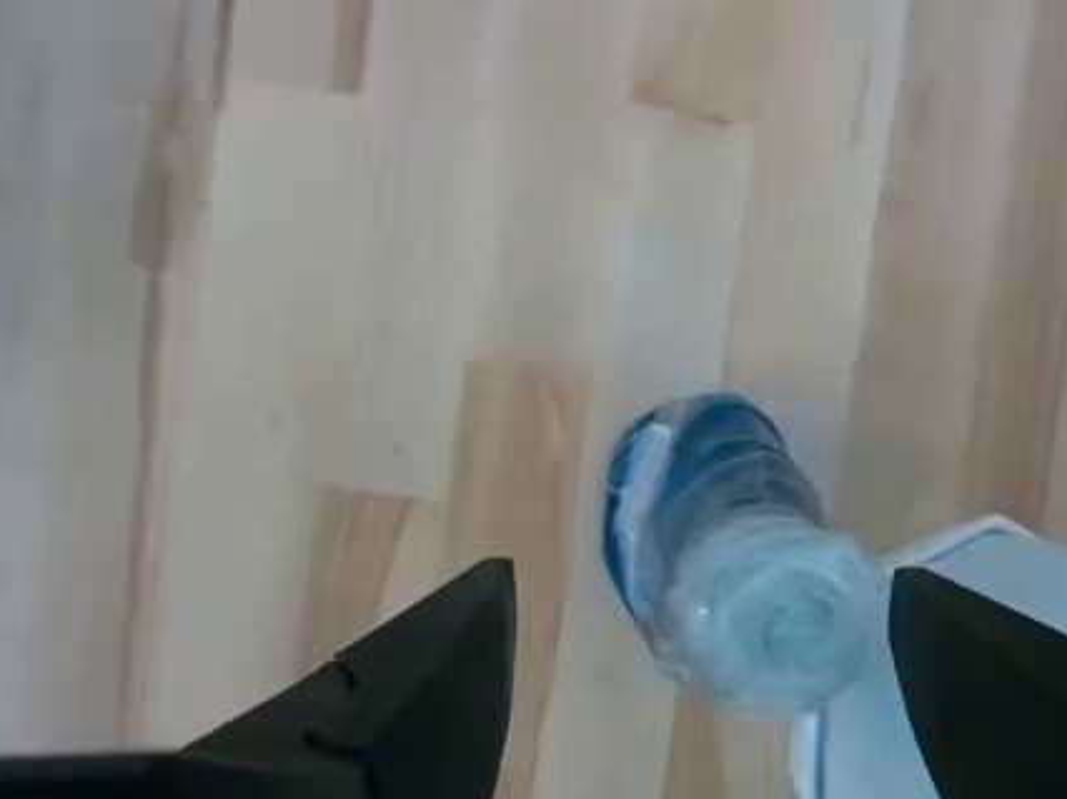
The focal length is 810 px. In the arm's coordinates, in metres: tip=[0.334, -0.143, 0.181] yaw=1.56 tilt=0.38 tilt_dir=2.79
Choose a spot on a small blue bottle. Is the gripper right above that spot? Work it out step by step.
Small blue bottle: at (715, 557)
Where the gripper would land: (694, 584)
Offset right in the picture ≈ 0.004 m
Offset up in the picture ≈ 0.003 m
Picture right, in the arm's axes = (cos(yaw), sin(yaw)) = (cos(1.56), sin(1.56)) = (0.011, 1.000)
Picture up, in the arm's axes = (-sin(yaw), cos(yaw)) = (-1.000, 0.011)
Move = offset right * picture right + offset up * picture up = 0.004 * (0.011, 1.000) + 0.003 * (-1.000, 0.011) = (-0.003, 0.004) m
Target = tip + move = (0.334, -0.143) + (-0.003, 0.004) = (0.331, -0.139) m
Length of the move = sqrt((-0.003)^2 + 0.004^2) = 0.005 m
Lined up (within 0.02 m)? 0.005 < 0.02, so yes
